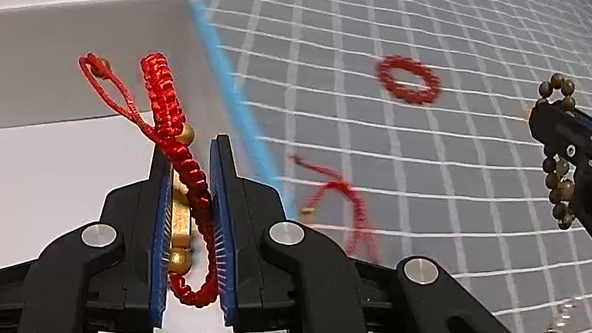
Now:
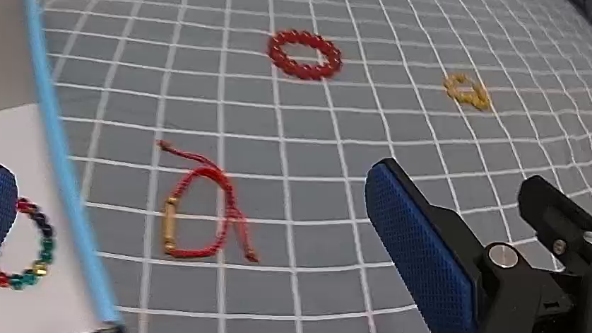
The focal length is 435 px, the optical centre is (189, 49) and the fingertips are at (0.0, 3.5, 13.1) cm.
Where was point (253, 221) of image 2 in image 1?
[379, 232]
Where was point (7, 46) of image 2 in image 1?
[157, 52]
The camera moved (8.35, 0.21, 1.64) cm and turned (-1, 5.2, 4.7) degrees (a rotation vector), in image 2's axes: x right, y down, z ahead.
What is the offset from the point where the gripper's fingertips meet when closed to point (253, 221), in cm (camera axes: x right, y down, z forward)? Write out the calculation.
Match in image 1: (379, 232)
Lens distortion: too large to triangulate
Depth by eye ≈ 29.2 cm
Right of the camera ≈ 4.6 cm
Down from the camera ≈ 12.3 cm
From the fingertips = (right, down, depth) - fingertips = (4.6, 12.3, 29.2) - (0.0, 3.5, 13.1) = (4.6, 8.8, 16.1) cm
Between the fingers? no
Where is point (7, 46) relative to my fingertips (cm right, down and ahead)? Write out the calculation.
Match in image 1: (157, 52)
Lens distortion: too large to triangulate
Depth by eye ≈ 31.0 cm
Right of the camera ≈ -13.8 cm
Down from the camera ≈ -0.2 cm
From the fingertips = (right, down, depth) - fingertips = (-13.8, -0.2, 31.0) - (0.0, 3.5, 13.1) = (-13.8, -3.7, 17.9) cm
Between the fingers? no
